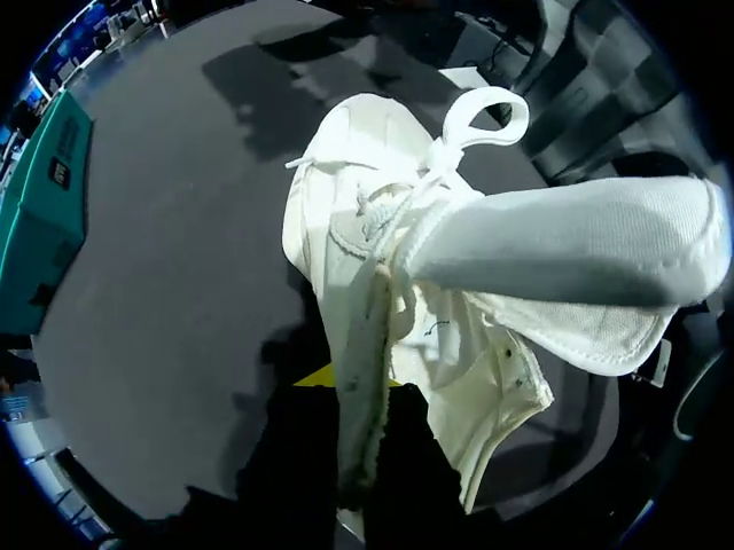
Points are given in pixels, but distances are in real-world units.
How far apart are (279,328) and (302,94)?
0.283 meters

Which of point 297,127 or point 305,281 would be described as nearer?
point 305,281

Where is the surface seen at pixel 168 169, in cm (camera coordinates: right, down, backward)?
(-22.9, -12.6, -20.7)

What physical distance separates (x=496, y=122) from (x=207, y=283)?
44.9 centimetres

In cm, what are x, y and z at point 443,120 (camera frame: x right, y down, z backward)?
(11.6, -20.5, -26.6)

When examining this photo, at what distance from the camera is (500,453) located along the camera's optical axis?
0.640ft

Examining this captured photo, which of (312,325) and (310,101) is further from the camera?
(310,101)

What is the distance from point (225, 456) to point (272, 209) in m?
0.256

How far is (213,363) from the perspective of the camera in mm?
183

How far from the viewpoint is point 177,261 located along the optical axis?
19.3 centimetres

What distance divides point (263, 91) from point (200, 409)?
0.387m

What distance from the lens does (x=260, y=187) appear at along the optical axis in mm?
217

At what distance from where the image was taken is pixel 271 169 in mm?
222

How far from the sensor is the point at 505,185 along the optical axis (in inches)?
10.18

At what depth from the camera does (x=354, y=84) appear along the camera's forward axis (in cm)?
26.0

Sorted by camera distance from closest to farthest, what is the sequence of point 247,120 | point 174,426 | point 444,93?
point 174,426, point 247,120, point 444,93

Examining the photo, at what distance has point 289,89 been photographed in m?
0.247

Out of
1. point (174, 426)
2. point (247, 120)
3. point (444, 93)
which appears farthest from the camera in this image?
point (444, 93)

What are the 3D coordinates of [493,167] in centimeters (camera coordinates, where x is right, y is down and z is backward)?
(18.0, -13.8, -26.2)

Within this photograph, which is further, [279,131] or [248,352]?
[279,131]

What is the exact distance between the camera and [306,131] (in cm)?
23.6

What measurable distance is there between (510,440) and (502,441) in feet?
0.051

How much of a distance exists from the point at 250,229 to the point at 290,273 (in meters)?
0.058
